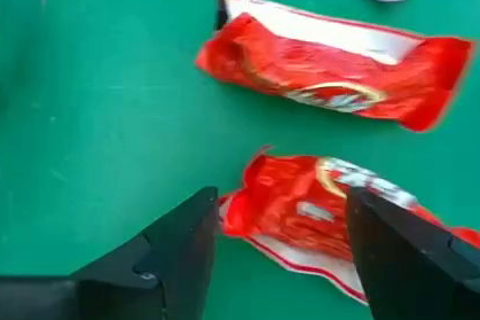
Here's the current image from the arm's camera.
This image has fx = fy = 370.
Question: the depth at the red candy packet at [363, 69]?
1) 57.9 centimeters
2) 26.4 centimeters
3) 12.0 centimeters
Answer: 3

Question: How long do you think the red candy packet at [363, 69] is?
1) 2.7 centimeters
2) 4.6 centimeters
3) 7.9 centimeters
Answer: 3

